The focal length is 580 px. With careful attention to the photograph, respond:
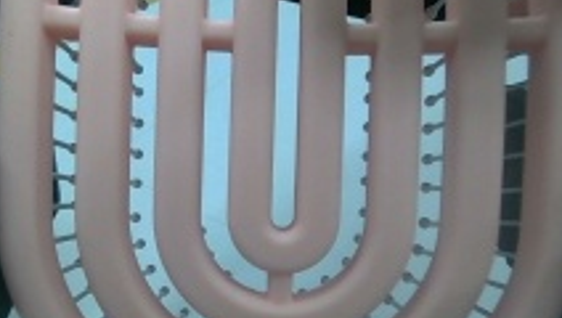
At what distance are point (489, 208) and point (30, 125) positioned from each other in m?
0.055

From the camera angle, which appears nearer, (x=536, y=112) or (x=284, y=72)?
(x=536, y=112)

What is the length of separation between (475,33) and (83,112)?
0.046 m

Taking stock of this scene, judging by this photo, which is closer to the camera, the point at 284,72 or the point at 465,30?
the point at 465,30

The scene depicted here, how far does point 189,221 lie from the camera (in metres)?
0.069

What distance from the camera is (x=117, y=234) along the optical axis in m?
0.067

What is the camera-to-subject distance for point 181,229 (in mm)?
69

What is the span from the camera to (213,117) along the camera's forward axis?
0.379 metres

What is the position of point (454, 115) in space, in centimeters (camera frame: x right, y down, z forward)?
(2.0, -0.5, 6.9)

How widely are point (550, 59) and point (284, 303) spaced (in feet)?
0.138

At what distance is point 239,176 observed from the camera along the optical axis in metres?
0.071

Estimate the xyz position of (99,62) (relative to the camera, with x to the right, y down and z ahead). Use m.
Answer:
(-0.022, -0.012, 0.067)

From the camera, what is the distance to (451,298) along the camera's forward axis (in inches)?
2.71

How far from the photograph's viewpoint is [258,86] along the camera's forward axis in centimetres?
7.1

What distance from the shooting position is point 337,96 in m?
0.071

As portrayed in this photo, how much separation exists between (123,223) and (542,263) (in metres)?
0.050

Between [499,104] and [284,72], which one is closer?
[499,104]

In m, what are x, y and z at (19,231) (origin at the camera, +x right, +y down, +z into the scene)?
(-0.032, 0.009, 0.067)

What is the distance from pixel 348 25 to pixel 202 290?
3.7cm

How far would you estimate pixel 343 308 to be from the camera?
0.227 feet
